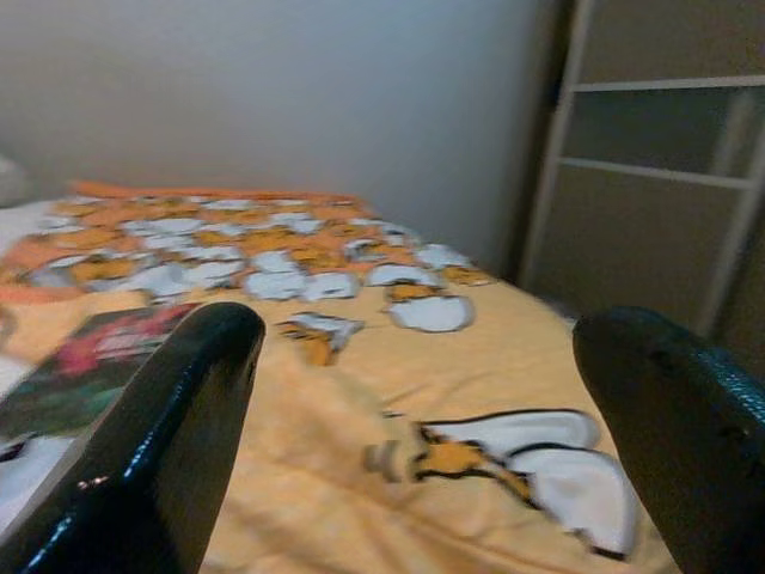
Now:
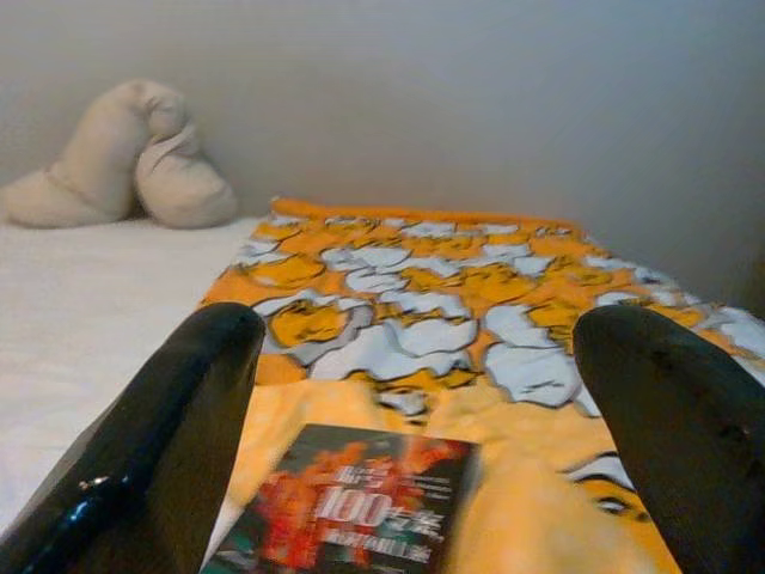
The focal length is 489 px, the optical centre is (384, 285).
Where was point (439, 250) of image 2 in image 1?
[231, 218]
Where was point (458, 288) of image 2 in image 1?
[240, 242]
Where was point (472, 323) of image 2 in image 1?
[243, 261]
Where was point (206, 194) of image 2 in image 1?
out of view
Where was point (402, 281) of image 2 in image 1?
[191, 240]
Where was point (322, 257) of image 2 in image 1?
[121, 227]
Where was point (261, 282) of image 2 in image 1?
[60, 246]
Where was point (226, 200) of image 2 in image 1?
[18, 181]
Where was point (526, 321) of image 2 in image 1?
[285, 258]
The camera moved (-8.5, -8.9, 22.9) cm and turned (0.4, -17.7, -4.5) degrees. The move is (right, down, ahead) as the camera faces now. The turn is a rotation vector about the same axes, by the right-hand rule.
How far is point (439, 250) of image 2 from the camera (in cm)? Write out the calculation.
In image 1: (231, 218)
Lens distortion: small
With the camera's turn undone = (231, 218) rotated by (-0.4, 17.7, 4.5) degrees = (392, 219)
Shift in x = 392 - 439 = -47 px
Pixels from centre = 392 - 384 = 8 px
Depth = (focal length * move right - pixels from centre * move ahead) / shift = (489 * (-8.5) - 8 * 22.9) / (-47) = (-4156.5 - 183.2) / (-47) = -4339.7 / (-47) = 92.3 cm
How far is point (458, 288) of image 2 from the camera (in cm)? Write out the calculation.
In image 1: (240, 242)
Lens distortion: small
With the camera's turn undone = (240, 242) rotated by (-0.4, 17.7, 4.5) degrees = (398, 242)
Shift in x = 398 - 458 = -60 px
Pixels from centre = 398 - 384 = 14 px
Depth = (focal length * move right - pixels from centre * move ahead) / shift = (489 * (-8.5) - 14 * 22.9) / (-60) = (-4156.5 - 320.6) / (-60) = -4477.1 / (-60) = 74.6 cm
